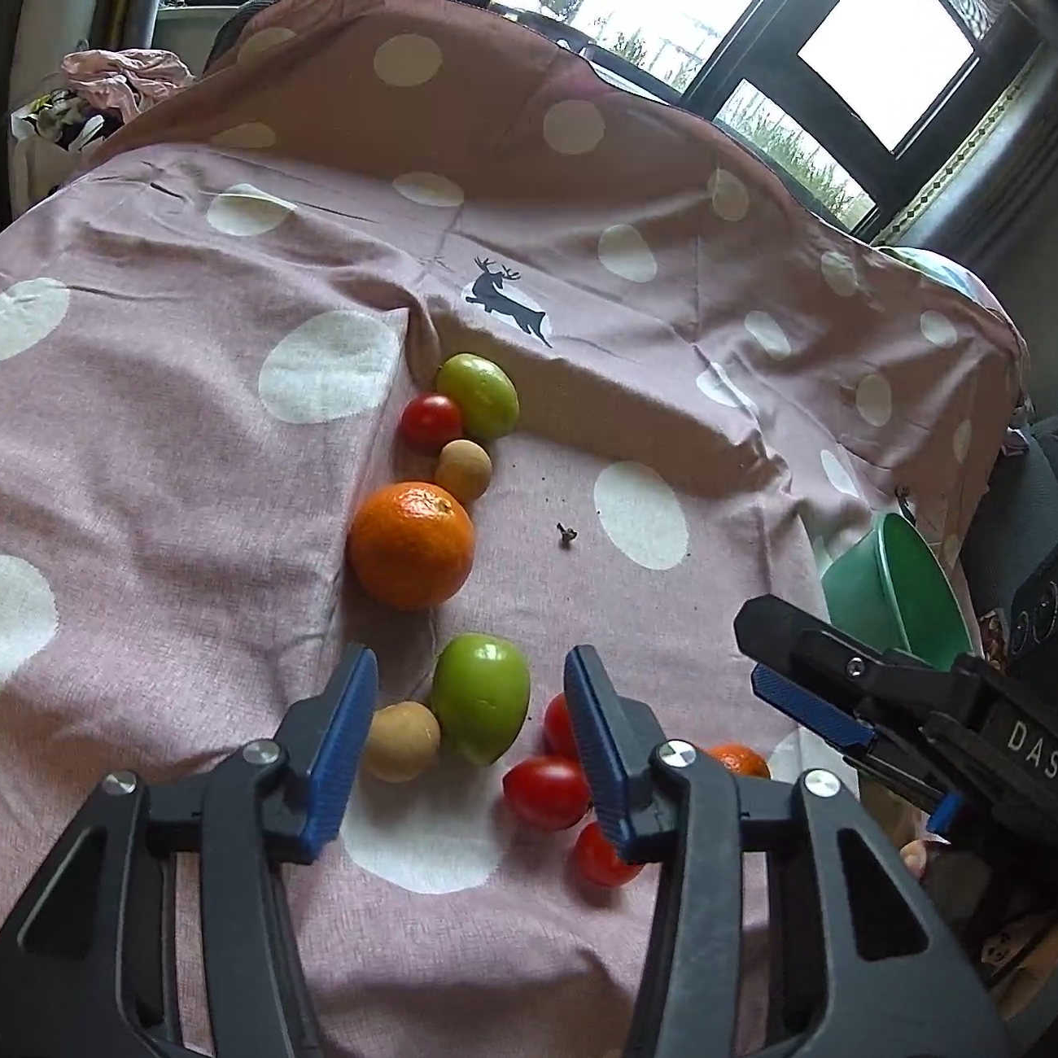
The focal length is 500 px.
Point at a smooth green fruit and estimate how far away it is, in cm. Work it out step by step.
Position in the image: (483, 674)
Opposite edges: (431, 691), (527, 707)
Apparent size = sqrt((527 - 431)^2 + (707 - 691)^2) = 97 px
Real size: about 3.2 cm
Distance from the camera = focal length * real size / apparent size = 500 * 3.2 / 97 = 16.5 cm
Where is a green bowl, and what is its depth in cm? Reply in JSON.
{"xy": [890, 596], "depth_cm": 20.3}
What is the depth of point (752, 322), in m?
0.457
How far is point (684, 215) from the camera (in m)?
0.423
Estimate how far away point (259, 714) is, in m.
0.123
